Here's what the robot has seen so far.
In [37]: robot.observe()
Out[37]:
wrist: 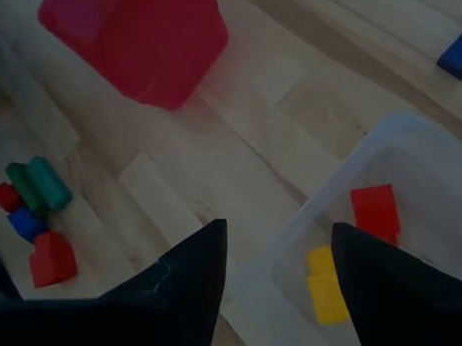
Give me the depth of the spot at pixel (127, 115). 39.1 cm
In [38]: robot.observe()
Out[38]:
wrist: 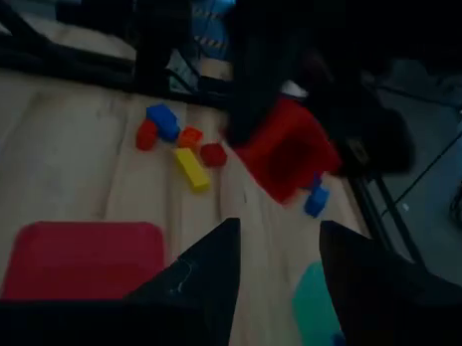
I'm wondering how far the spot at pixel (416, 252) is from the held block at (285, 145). 214.2 cm
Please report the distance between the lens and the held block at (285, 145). 13.3 cm
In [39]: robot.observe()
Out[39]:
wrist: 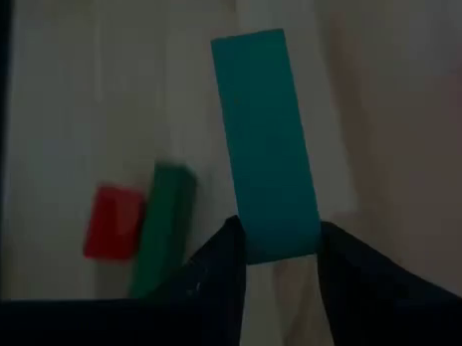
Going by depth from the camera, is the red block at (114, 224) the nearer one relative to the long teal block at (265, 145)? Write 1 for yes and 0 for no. 0
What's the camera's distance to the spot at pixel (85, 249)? 14.6 cm
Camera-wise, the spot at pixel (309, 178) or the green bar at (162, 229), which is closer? the spot at pixel (309, 178)
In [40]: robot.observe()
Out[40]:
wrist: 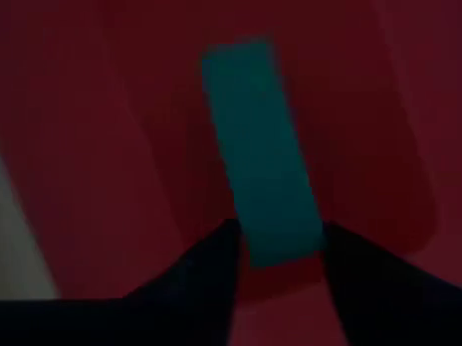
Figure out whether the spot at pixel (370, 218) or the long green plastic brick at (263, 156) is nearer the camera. the long green plastic brick at (263, 156)
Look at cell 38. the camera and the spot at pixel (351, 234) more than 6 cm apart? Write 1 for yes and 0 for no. 1
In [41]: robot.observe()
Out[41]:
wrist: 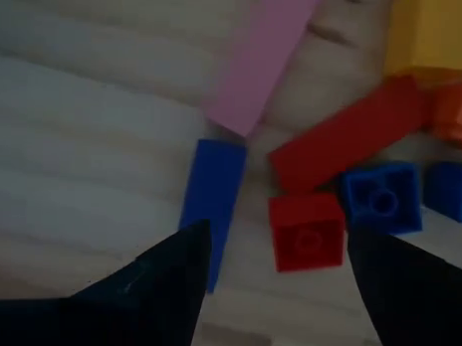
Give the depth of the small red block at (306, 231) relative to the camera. 14.8 cm
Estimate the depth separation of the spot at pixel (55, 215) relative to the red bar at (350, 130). 2.9 cm
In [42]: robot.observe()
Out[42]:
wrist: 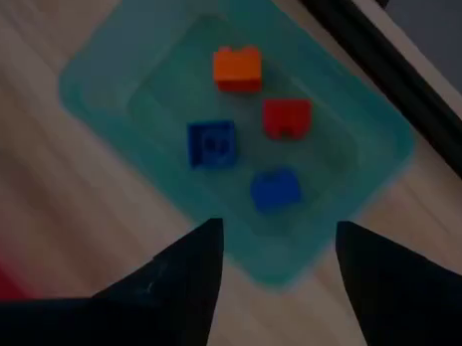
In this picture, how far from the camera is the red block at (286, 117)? 21.6 cm
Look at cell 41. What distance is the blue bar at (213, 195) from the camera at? 16.0 cm
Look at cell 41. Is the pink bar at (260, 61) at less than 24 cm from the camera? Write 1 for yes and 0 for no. 1
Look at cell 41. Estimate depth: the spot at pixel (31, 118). 17.4 cm
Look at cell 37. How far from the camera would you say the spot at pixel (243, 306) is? 31.1 cm
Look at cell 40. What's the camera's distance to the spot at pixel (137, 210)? 14.9 cm
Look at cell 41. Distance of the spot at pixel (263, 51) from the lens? 14.9 cm
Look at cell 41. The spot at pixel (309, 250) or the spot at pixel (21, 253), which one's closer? the spot at pixel (309, 250)
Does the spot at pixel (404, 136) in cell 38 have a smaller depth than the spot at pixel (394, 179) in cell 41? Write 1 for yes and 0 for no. 0
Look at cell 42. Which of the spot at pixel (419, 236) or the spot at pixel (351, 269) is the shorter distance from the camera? the spot at pixel (351, 269)
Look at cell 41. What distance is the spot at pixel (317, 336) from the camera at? 18.0 cm
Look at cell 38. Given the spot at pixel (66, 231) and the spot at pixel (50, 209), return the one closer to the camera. the spot at pixel (66, 231)
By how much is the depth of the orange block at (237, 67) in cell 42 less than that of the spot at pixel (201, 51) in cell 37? 10.6 cm
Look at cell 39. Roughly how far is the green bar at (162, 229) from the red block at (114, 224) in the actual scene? 2.1 cm
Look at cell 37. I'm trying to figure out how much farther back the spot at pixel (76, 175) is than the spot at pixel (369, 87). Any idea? 11.8 cm
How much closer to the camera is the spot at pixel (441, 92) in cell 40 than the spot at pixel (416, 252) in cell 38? 176.7 cm
